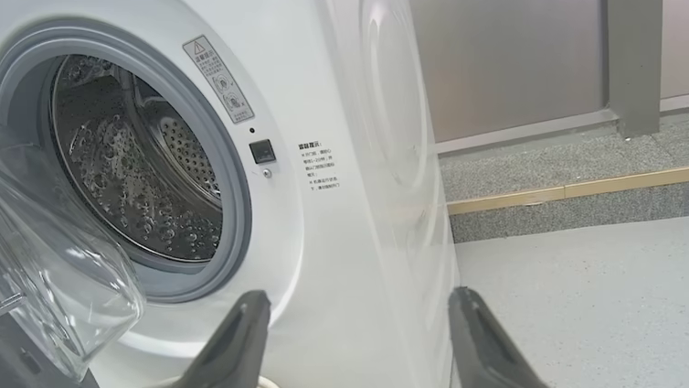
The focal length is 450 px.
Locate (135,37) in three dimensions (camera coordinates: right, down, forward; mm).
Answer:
(-206, -154, 464)

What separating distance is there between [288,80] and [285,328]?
0.970 feet

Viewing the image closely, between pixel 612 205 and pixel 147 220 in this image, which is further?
pixel 612 205

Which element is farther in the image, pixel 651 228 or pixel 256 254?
pixel 651 228

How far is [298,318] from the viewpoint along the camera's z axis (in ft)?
1.758

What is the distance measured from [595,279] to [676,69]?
685 mm

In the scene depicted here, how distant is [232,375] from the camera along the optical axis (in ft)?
0.269

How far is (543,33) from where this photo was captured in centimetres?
126.4

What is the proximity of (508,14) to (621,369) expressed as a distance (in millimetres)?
969

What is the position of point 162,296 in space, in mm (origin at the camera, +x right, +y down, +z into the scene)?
(-252, 142, 619)

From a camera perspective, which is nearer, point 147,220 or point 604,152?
point 147,220

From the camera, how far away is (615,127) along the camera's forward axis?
1241 mm

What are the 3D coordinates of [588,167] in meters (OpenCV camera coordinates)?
(0.594, -0.066, 1.095)

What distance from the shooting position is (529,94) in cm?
133.4

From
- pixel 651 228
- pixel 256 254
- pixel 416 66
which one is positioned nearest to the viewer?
pixel 256 254

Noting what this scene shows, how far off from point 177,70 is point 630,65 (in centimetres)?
111.8

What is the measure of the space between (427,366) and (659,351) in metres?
0.403

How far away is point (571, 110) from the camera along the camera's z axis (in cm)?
132.2

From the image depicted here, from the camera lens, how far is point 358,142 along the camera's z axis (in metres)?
0.446

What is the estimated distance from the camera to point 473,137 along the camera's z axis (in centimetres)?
138.3

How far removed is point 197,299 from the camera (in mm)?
606

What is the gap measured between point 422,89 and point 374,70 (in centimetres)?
28.2

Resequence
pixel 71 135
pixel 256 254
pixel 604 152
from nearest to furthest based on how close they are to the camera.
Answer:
1. pixel 256 254
2. pixel 71 135
3. pixel 604 152
